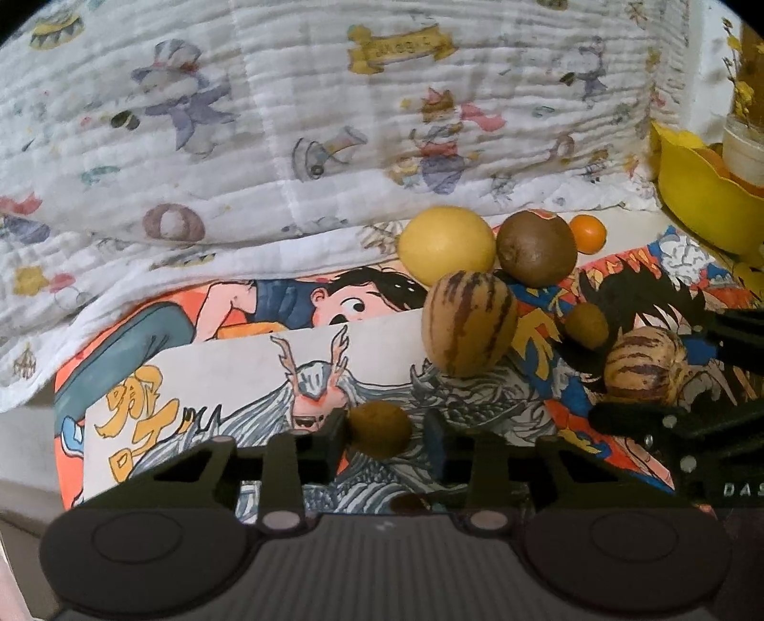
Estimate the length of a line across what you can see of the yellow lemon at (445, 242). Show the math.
Real size ≈ 6.3 cm
Edges: (397, 255), (492, 231)
Size in the image = sqrt((492 - 397)^2 + (255 - 231)^2) = 98 px
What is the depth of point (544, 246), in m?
0.210
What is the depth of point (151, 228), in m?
0.175
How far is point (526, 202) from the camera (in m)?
0.286
